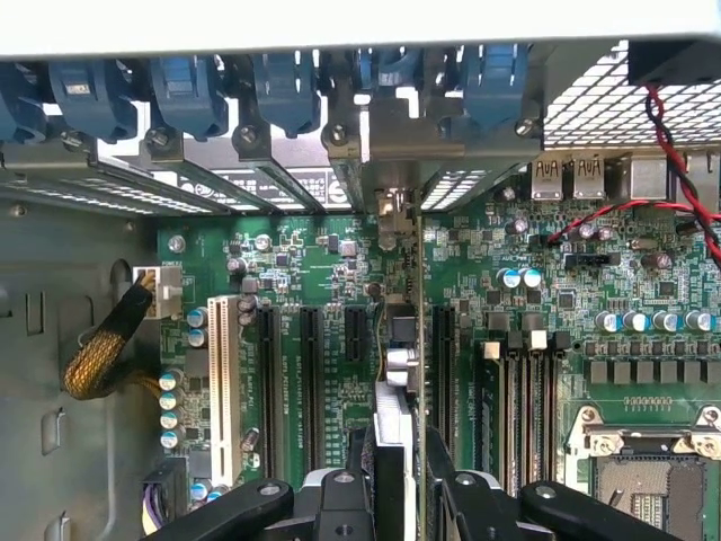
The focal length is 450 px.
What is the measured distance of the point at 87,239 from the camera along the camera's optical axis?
174mm

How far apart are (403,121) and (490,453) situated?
0.552 feet

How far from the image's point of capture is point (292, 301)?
21.1 cm

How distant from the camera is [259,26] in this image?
0.185 feet

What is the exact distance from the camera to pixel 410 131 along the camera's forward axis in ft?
0.323

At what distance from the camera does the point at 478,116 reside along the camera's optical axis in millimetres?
88

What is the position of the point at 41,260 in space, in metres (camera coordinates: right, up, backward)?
(-0.109, 0.005, -0.150)

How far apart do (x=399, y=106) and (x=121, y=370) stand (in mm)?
160

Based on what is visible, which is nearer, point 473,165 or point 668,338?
point 473,165

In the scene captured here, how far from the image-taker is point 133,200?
155 millimetres

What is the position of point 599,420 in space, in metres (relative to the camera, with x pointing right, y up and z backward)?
(0.113, -0.068, -0.206)

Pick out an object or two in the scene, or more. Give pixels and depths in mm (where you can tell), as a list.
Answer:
- braided cable (106, 349)
- motherboard (563, 294): 205 mm
- blue clips (281, 89): 85 mm
- gpu (395, 434)

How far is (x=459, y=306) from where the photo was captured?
0.684ft

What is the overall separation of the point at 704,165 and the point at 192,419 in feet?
0.814

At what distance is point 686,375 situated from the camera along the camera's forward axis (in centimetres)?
19.8

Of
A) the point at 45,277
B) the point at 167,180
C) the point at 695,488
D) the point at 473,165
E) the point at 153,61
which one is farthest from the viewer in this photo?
the point at 695,488

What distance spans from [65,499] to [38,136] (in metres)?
0.135

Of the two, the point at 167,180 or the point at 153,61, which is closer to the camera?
the point at 153,61
